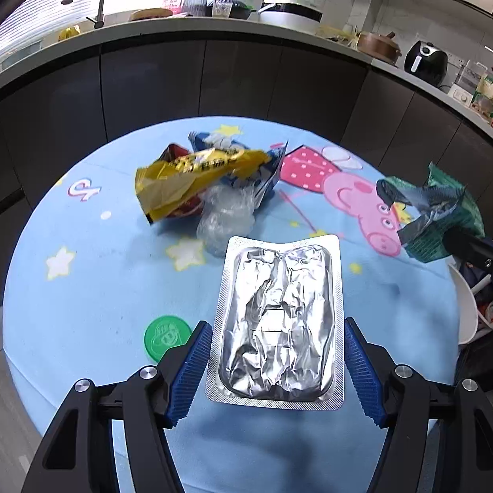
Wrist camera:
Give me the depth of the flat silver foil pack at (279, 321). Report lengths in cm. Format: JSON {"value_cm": 11.4}
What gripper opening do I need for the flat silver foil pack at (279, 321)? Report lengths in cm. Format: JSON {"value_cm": 6.5}
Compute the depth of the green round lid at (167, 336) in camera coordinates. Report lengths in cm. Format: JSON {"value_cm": 15.1}
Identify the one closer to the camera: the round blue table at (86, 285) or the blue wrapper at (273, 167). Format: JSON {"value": "round blue table"}
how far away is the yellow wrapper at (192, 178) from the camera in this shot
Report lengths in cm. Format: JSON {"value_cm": 17.7}
